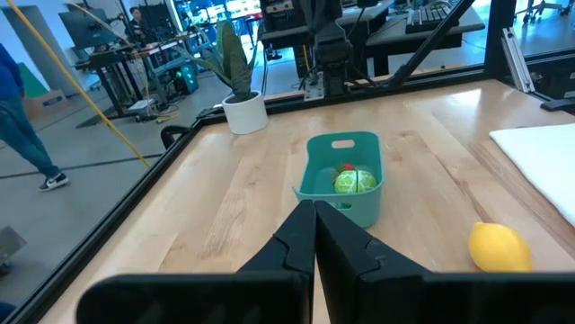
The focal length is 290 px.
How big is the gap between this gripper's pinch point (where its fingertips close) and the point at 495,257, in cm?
21.3

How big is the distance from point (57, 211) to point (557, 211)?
9.382 feet

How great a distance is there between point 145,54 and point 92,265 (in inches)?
155.69

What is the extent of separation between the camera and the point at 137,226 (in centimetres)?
43.3

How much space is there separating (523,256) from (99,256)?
18.72 inches

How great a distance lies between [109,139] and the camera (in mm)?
3511

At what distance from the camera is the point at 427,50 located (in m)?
0.657

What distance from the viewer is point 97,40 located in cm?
351.9

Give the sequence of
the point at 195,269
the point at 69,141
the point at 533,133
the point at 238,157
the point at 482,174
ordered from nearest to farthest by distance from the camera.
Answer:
the point at 195,269 → the point at 482,174 → the point at 533,133 → the point at 238,157 → the point at 69,141

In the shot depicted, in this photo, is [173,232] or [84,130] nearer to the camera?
[173,232]

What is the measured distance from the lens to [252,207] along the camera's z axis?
42.0 cm

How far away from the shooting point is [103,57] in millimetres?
3541

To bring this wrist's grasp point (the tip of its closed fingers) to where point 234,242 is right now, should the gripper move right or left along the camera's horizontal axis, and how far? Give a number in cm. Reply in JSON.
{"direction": "left", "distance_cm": 8.0}

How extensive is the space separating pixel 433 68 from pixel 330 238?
81.4 centimetres

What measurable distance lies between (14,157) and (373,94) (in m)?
4.692

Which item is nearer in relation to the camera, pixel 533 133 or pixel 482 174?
pixel 482 174

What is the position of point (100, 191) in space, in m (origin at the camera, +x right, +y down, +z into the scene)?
(-1.563, 0.217, 2.378)

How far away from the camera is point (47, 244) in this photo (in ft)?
6.184

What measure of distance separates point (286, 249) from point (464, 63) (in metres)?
0.837

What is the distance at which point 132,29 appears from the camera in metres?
3.637

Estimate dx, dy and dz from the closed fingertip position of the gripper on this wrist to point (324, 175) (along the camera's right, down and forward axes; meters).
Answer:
(0.043, -0.002, 0.330)

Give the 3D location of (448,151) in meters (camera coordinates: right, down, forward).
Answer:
(0.241, -0.020, 0.438)

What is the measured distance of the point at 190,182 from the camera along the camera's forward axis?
0.521 m

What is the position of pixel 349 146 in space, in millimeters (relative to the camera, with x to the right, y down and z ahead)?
(96, -30, 463)

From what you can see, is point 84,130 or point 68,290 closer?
point 68,290

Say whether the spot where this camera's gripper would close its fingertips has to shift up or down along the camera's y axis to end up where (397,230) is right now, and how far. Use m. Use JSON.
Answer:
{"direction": "down", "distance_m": 0.055}

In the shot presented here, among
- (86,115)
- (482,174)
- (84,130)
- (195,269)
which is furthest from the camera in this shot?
(86,115)
